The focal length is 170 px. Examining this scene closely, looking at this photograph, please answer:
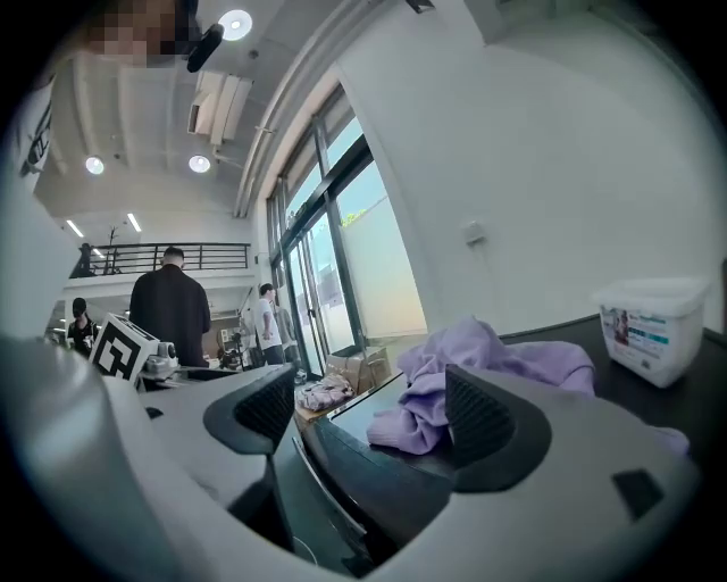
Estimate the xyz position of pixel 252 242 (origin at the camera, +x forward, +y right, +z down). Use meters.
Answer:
(4.198, -3.182, -1.161)

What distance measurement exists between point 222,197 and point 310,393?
5.533 m

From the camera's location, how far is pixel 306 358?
9.392 feet

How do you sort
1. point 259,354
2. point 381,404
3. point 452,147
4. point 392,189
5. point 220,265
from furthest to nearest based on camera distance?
point 220,265 → point 259,354 → point 392,189 → point 452,147 → point 381,404

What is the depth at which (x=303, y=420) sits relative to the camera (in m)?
0.852

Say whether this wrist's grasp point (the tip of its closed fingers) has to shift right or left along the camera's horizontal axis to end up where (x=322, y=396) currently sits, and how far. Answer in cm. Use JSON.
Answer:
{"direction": "left", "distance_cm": 27.3}

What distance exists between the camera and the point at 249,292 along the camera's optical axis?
433.0 cm

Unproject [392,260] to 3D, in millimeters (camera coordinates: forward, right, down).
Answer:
(1424, 216, -198)

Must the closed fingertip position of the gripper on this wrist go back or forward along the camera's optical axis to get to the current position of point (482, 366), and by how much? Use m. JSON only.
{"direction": "forward", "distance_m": 0.066}

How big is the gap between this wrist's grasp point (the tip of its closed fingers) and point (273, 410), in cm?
5.8

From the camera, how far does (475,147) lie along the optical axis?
25.05 inches

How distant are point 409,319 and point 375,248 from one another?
2.314 feet

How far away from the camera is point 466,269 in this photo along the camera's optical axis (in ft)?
2.491

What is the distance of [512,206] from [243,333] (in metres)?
4.509

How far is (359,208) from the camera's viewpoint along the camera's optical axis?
1.682 metres

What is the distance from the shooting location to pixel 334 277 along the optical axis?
6.764 feet

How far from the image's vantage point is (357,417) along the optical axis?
9.47 inches

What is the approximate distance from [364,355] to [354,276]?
844mm

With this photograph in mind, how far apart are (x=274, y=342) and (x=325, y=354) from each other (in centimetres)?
76.6

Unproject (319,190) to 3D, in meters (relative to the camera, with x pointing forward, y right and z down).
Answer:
(2.018, -0.610, -1.217)

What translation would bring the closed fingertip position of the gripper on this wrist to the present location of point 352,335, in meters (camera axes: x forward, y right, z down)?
(1.707, -0.146, 0.509)

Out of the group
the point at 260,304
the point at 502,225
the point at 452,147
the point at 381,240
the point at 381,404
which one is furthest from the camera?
the point at 260,304

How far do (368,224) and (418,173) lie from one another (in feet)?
2.547

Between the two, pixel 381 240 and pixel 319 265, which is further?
pixel 319 265

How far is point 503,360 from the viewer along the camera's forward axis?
0.657ft

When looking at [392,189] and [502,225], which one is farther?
[392,189]

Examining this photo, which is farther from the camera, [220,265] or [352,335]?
[220,265]
